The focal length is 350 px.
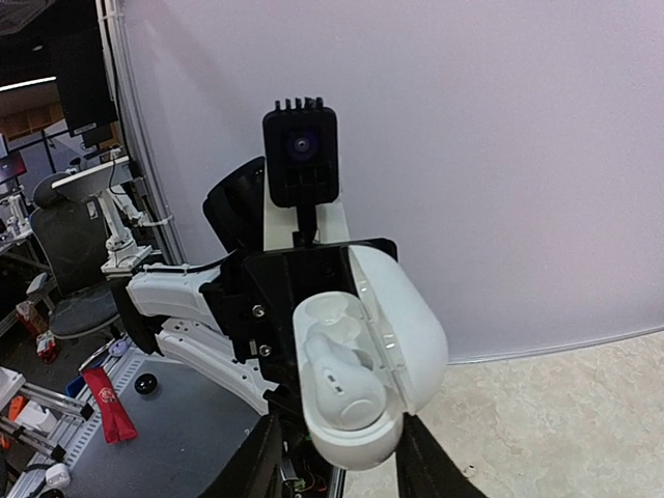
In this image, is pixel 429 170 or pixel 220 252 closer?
pixel 429 170

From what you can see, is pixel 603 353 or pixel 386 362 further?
pixel 603 353

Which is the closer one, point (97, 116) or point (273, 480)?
point (273, 480)

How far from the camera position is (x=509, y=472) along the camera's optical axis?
0.36m

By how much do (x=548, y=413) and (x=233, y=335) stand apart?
0.48 meters

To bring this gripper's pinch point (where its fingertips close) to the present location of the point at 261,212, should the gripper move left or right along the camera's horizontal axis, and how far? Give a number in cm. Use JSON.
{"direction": "left", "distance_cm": 5.3}

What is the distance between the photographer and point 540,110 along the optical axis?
0.41m

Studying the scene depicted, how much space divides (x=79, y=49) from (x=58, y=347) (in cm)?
246.4

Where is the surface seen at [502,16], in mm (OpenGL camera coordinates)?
(220, 301, -355)

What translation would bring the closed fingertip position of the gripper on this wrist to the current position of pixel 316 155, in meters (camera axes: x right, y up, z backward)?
(-0.009, 0.097, -0.074)

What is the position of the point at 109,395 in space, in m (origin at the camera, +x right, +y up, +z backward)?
(-0.439, -0.290, -0.557)

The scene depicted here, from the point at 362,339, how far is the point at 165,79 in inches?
20.86

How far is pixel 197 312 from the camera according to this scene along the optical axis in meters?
0.36

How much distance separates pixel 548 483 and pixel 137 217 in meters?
1.21

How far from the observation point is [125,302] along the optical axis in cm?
41.0

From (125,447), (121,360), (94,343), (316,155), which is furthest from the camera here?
(94,343)

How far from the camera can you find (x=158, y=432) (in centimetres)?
50.1

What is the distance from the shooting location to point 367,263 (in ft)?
0.35

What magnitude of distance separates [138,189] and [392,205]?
1.324 ft

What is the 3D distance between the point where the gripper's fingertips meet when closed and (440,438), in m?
0.43

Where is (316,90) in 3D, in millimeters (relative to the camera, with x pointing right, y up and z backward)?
(-22, 210, -443)

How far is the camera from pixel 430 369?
0.240ft

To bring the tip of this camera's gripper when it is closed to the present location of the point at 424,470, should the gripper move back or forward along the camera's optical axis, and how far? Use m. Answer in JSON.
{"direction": "back", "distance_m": 0.031}

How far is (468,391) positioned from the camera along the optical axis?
0.50m

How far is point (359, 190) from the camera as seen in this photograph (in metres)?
0.50

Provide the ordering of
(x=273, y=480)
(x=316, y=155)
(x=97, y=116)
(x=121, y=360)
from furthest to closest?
(x=121, y=360)
(x=97, y=116)
(x=316, y=155)
(x=273, y=480)

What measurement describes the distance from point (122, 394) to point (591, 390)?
85.5 centimetres
